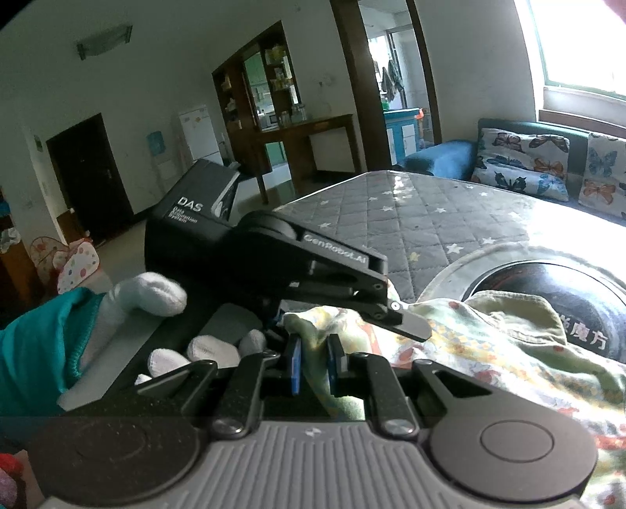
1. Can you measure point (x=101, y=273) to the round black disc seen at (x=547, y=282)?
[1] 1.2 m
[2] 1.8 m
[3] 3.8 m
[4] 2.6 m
[3]
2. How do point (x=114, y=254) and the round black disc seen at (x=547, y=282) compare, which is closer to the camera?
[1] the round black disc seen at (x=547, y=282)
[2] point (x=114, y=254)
[1]
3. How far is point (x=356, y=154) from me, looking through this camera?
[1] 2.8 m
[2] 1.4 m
[1]
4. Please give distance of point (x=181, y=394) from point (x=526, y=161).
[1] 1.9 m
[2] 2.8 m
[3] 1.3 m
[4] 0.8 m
[1]
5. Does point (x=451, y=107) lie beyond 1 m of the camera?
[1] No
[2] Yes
[2]
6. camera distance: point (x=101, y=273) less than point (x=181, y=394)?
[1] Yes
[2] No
[2]
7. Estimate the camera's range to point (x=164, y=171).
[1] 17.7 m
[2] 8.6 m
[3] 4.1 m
[3]
